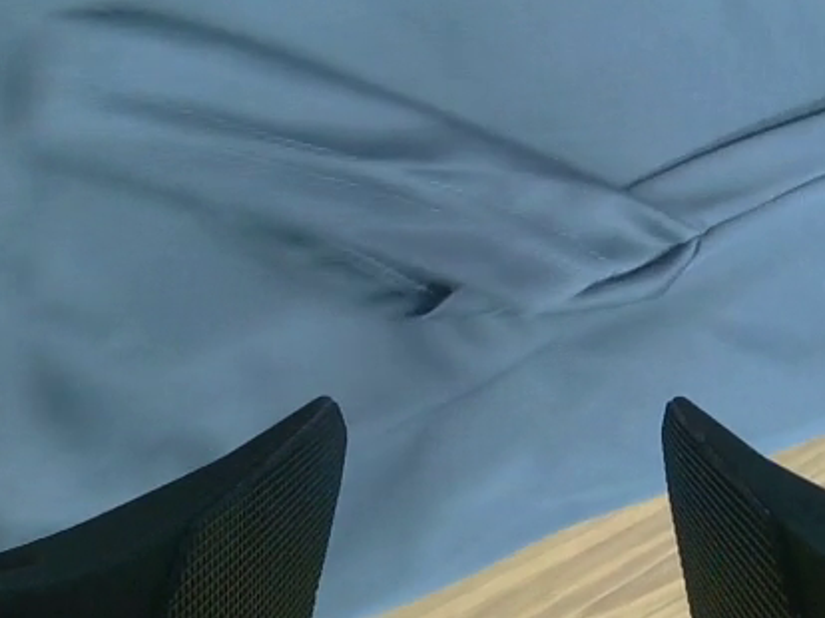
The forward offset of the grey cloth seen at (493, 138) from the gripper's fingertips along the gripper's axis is 8.2 centimeters.
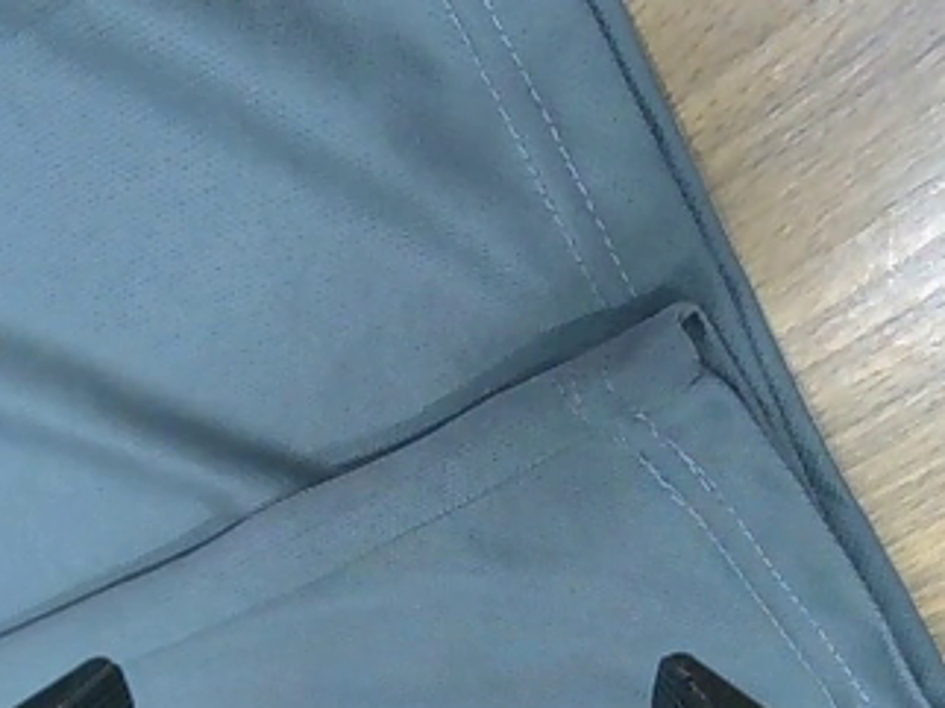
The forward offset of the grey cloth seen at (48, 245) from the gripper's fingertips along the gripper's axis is 10.7 centimeters.
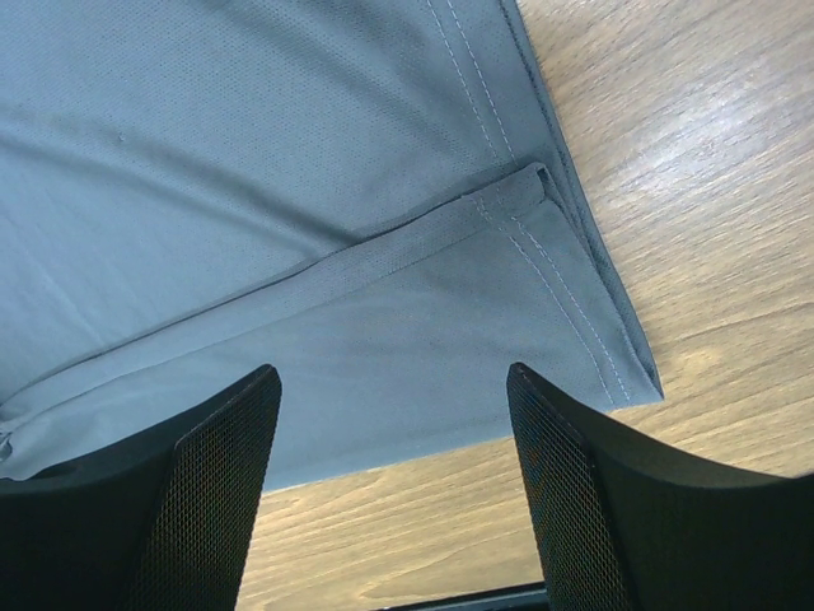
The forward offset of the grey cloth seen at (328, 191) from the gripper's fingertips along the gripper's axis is 8.7 centimeters.
